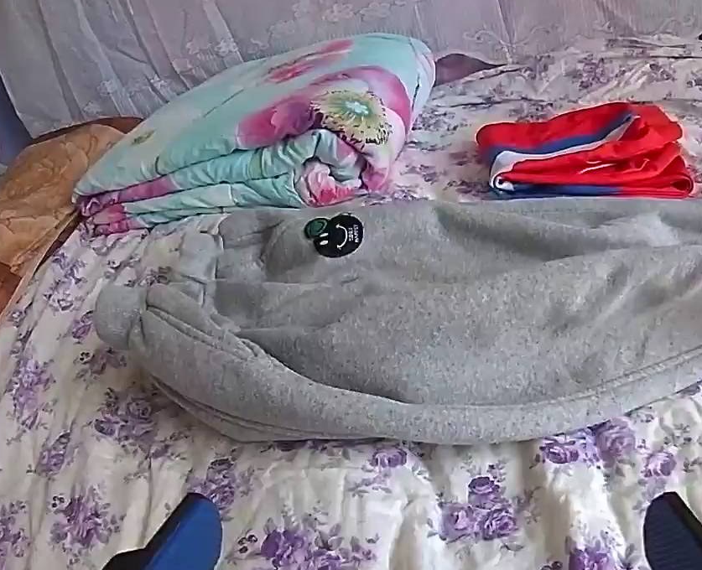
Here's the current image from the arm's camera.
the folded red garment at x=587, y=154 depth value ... 18.8 inches
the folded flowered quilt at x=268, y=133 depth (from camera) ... 21.7 inches
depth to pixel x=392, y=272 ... 15.4 inches
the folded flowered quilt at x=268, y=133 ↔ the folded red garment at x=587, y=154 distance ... 13.3 inches
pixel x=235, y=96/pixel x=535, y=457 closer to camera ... pixel x=535, y=457
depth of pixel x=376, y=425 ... 9.9 inches
